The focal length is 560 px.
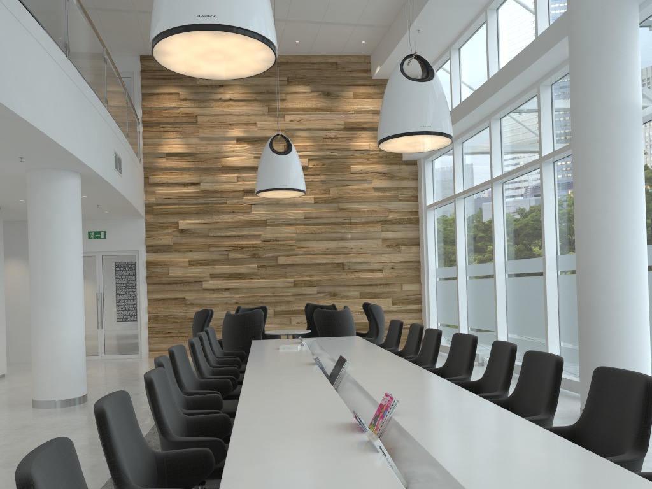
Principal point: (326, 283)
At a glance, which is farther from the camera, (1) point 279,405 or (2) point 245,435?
(1) point 279,405

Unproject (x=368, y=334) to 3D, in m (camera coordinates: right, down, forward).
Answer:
(0.78, 0.93, 10.26)

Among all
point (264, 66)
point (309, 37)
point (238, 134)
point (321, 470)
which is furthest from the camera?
point (238, 134)

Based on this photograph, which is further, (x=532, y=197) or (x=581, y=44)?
(x=532, y=197)

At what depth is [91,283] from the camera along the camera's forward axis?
41.0 feet

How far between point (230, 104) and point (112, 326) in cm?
560

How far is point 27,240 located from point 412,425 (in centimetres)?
1184

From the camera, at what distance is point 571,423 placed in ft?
18.8

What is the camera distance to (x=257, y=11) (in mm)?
3707

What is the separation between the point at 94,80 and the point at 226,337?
13.4 feet

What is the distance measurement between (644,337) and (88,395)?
713cm

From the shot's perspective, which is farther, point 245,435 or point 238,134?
point 238,134

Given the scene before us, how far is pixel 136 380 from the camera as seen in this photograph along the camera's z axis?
9387 millimetres

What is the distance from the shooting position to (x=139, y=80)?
12497 millimetres

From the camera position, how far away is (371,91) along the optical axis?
12868mm

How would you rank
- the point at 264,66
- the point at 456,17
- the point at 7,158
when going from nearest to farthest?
the point at 264,66
the point at 7,158
the point at 456,17

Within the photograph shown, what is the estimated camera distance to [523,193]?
8.85 m

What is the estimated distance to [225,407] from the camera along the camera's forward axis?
4.82m

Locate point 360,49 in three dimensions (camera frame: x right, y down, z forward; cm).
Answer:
(75, -519, 1251)

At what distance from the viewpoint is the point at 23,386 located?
9086mm

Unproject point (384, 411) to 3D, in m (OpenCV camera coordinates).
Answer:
(0.32, 0.70, 3.10)

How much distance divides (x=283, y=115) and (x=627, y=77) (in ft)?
27.5

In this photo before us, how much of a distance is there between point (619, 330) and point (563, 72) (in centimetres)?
385
